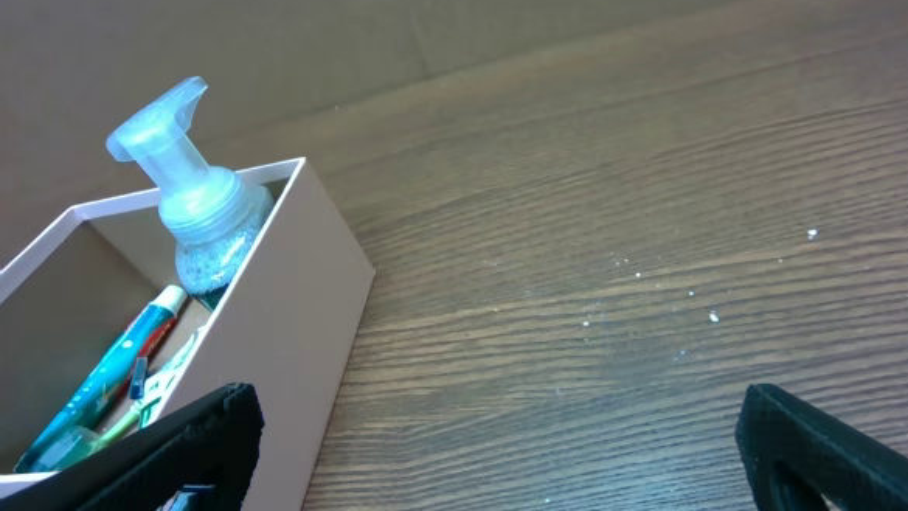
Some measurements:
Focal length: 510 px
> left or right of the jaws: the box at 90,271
Left
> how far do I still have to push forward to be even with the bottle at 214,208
0.166 metres
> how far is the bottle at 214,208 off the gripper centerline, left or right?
Left by 0.144 metres
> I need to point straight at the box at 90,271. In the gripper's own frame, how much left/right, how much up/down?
Left by 0.280 metres, down by 0.098 metres
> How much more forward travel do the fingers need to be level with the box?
0.228 metres
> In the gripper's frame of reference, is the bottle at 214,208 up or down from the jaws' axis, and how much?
Down by 0.026 metres
